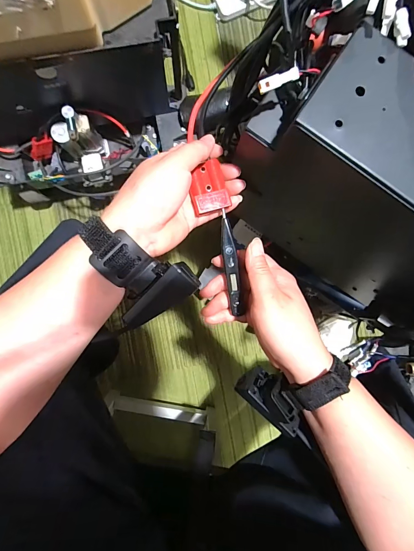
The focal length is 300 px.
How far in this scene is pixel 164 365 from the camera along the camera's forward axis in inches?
31.08

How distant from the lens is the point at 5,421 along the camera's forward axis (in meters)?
0.23

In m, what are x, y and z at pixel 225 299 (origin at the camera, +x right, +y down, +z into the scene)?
(0.019, 0.025, 0.311)

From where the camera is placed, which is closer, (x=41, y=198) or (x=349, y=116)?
(x=349, y=116)

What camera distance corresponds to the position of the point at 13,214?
0.77m

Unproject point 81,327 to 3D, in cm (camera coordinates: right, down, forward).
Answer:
(-9.8, 4.1, 23.3)

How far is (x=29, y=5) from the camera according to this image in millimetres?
312

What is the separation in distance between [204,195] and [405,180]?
0.519 feet

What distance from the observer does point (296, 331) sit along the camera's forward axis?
250mm

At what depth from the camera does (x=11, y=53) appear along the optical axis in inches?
14.67

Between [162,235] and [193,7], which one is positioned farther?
[193,7]

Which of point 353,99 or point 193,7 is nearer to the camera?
point 353,99

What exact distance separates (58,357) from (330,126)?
0.26m

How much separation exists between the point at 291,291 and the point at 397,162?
0.402 feet

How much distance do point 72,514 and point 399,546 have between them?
0.32 metres

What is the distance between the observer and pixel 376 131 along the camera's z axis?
193 mm

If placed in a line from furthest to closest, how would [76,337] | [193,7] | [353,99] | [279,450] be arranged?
[193,7], [279,450], [76,337], [353,99]

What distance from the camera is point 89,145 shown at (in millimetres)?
610

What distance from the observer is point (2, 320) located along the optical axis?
0.21 m

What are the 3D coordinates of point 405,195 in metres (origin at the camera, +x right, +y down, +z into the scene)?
(0.132, -0.054, 0.199)

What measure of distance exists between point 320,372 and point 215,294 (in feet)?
0.40

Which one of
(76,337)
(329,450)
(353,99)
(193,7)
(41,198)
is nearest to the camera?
(353,99)

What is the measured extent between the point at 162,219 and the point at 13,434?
0.22m
